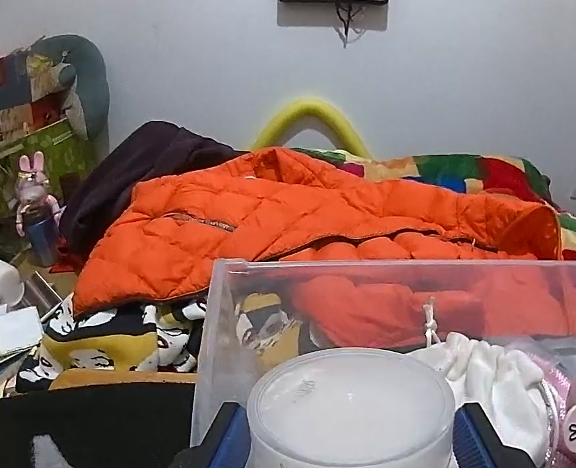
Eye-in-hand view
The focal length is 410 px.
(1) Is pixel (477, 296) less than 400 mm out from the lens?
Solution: yes
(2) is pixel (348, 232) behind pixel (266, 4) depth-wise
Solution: no
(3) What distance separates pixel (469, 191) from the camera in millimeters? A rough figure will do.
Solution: The camera is 728 mm from pixel (469, 191).
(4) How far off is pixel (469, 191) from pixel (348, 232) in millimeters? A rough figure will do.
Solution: Around 391 mm.
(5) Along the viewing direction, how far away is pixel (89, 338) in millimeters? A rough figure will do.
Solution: Roughly 385 mm from the viewpoint.
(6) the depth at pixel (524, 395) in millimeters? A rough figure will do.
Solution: 139 mm.
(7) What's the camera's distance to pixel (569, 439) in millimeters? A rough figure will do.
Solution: About 110 mm from the camera.
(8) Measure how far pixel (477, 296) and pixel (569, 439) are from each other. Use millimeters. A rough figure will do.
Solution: 104 mm or so.
